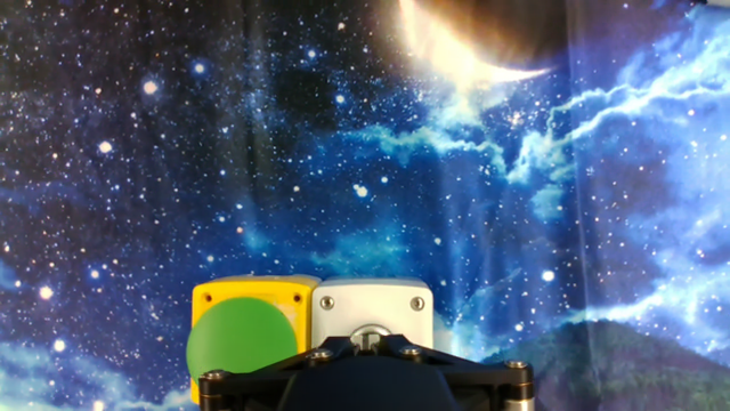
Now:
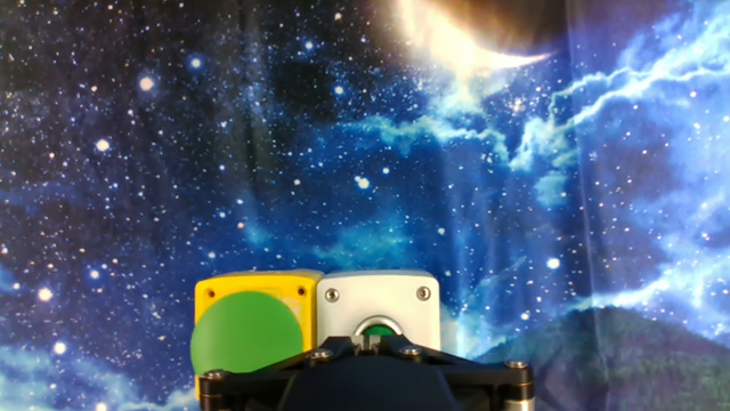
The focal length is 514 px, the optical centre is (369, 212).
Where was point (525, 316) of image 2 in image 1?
[519, 327]
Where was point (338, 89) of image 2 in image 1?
[339, 98]
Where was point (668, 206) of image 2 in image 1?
[664, 222]
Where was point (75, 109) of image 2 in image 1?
[79, 110]
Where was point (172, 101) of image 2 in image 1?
[175, 105]
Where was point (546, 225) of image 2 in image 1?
[542, 238]
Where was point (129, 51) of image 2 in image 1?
[133, 55]
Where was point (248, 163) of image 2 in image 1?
[248, 169]
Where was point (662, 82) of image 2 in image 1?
[660, 100]
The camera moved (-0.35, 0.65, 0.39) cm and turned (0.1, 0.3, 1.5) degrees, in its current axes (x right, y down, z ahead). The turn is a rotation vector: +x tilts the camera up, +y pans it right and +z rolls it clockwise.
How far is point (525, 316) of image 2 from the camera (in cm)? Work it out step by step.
Match in image 1: (519, 327)
Lens distortion: small
Without the rotation = (519, 327) rotated by (-0.1, -0.3, -1.5) degrees = (519, 324)
Disparity in y = 324 - 316 = 8 px, too small to triangulate
Depth: about 35.9 cm
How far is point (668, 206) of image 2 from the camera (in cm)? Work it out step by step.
Match in image 1: (664, 222)
Lens distortion: small
Without the rotation = (664, 222) rotated by (-0.1, -0.3, -1.5) degrees = (661, 215)
Disparity in y = 215 - 206 = 9 px, too small to triangulate
Depth: about 36.0 cm
